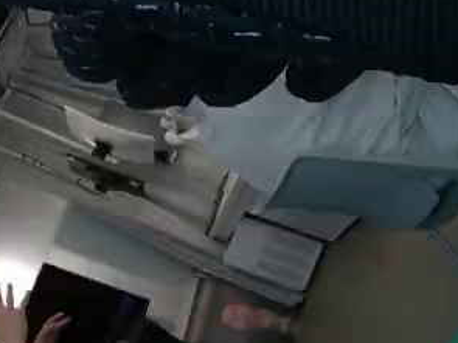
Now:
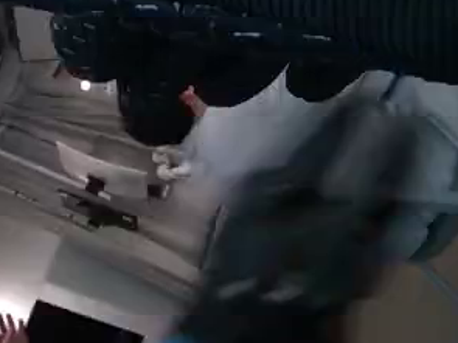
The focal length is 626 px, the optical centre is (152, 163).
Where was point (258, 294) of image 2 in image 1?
moved
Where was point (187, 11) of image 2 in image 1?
on the gripper
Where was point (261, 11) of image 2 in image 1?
on the gripper
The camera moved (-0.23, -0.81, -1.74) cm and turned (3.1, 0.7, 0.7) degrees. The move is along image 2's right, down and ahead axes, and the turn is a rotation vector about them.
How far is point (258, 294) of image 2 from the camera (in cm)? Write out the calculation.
Match in image 1: it moved, so can't triangulate
Estimated depth ≈ 18.4 cm
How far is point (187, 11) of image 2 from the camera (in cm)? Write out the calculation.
Match in image 1: it moves with the camera, so can't triangulate
Estimated depth ≈ 8.4 cm
